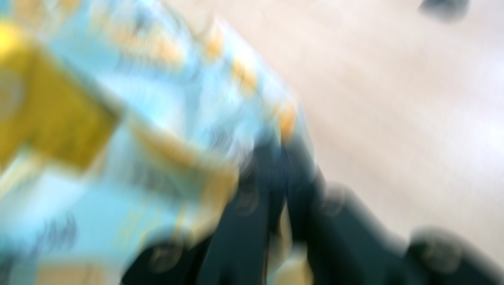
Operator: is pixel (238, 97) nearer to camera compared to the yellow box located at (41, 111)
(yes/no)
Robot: No.
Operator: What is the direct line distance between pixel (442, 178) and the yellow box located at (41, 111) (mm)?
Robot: ~217 mm
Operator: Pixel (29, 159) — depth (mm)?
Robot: 77 mm.
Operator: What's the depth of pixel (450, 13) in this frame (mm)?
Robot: Estimated at 248 mm.
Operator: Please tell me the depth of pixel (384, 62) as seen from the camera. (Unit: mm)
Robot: Approximately 216 mm.
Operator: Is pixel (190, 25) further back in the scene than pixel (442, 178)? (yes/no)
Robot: Yes.
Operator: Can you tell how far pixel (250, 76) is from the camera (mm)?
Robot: Approximately 188 mm.
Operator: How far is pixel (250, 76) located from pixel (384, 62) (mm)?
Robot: I'd say 118 mm.
